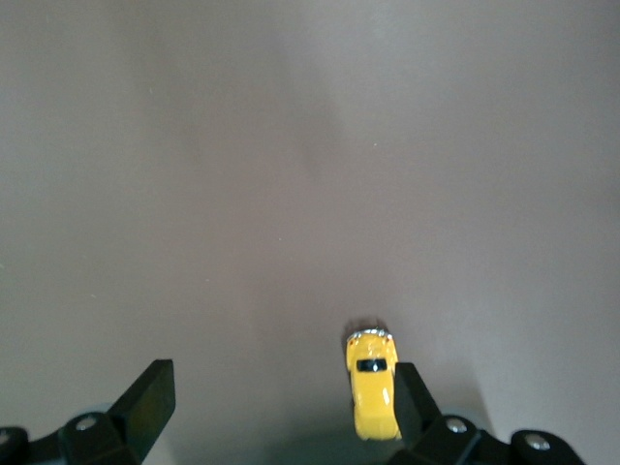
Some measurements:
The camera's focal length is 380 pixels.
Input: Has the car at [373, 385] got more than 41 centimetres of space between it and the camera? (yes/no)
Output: No.
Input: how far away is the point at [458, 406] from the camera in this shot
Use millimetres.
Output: 349 millimetres.
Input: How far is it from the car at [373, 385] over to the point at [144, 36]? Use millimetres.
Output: 366 millimetres.
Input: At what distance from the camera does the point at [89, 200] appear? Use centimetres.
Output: 36.4 centimetres.
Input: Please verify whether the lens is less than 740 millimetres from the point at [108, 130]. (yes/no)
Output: Yes.
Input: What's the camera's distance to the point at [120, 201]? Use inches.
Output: 14.2 inches.
